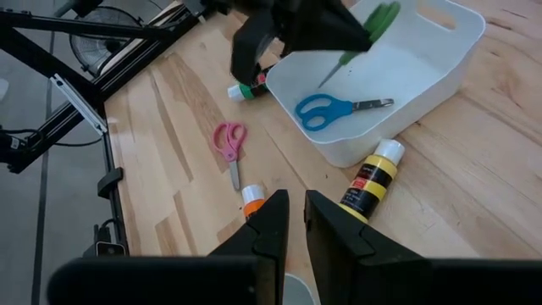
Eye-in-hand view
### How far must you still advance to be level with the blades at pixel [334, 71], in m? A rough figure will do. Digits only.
0.30

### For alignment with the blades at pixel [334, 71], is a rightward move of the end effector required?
yes

